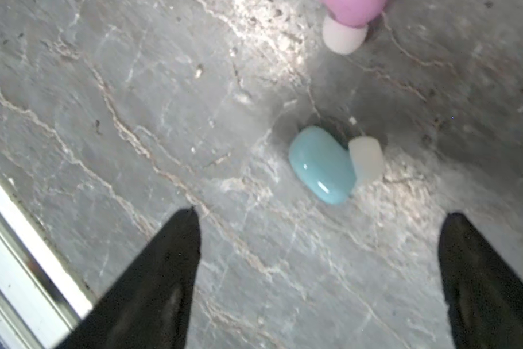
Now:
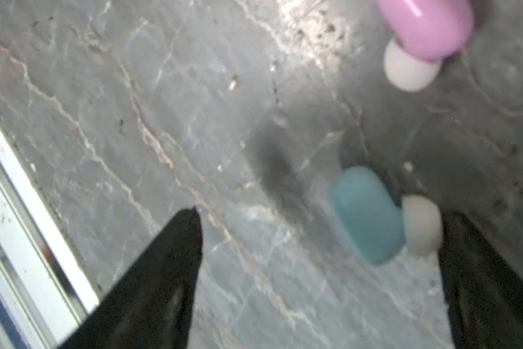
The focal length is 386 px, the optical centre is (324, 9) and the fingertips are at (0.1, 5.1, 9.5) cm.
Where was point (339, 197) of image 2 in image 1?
[298, 156]
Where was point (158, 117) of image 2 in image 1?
[132, 113]
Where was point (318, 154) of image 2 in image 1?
[278, 123]
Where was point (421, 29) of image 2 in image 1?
[346, 2]
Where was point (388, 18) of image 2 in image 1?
out of view
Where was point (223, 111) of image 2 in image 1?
[191, 98]
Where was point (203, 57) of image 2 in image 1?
[170, 52]
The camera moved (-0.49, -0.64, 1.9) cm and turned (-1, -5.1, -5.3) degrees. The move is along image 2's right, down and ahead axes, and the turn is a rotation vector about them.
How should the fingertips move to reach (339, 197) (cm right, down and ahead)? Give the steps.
Same point in image 1: (298, 156)
Lens distortion: small
Corrected for the turn = (298, 156) rotated by (1, 5.1, 5.3) degrees = (319, 146)
Shift in y = 146 - 197 = -51 px
Pixels from centre = 146 - 9 = 137 px
Depth = (focal length × move down - pixels from centre × move ahead) / shift = (386 × (-0.64) - 137 × 1.9) / (-51) = (-247.04 - 260.3) / (-51) = -507.34 / (-51) = 9.9 cm
Right of the camera ≈ 0.4 cm
Down from the camera ≈ 4.5 cm
From the fingertips = (right, down, depth) - fingertips = (0.4, 4.5, 9.9) - (0.1, 5.1, 9.5) = (0.3, -0.6, 0.4) cm
Between the fingers? maybe
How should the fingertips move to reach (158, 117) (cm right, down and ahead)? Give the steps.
Same point in image 1: (132, 113)
Lens distortion: small
Corrected for the turn = (132, 113) rotated by (1, 5.1, 5.3) degrees = (166, 86)
Shift in y = 86 - 117 = -31 px
Pixels from centre = 86 - 9 = 77 px
Depth = (focal length × move down - pixels from centre × move ahead) / shift = (386 × (-0.64) - 77 × 1.9) / (-31) = (-247.04 - 146.3) / (-31) = -393.34 / (-31) = 12.7 cm
Right of the camera ≈ -5.5 cm
Down from the camera ≈ 3.3 cm
From the fingertips = (right, down, depth) - fingertips = (-5.5, 3.3, 12.7) - (0.1, 5.1, 9.5) = (-5.6, -1.8, 3.2) cm
Between the fingers? no
